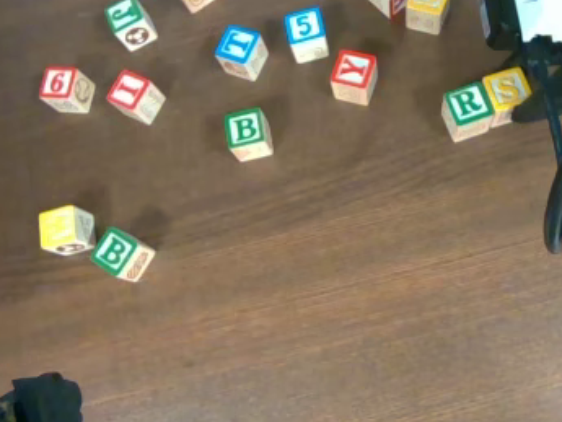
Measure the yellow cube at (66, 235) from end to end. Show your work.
Physical span: about 4.0 cm
Edges: (66, 206), (66, 254)
Apparent span = 254 - 206 = 48 px
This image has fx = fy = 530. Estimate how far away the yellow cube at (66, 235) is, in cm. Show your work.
Distance = focal length * physical span / apparent span = 530 * 4.0 / 48 = 44.2 cm
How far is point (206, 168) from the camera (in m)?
0.449
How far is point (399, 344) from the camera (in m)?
0.392
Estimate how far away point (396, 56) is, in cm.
45.3
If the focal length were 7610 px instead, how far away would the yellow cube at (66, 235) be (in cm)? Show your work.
Distance = focal length * physical span / apparent span = 7610 * 4.0 / 48 = 634.2 cm
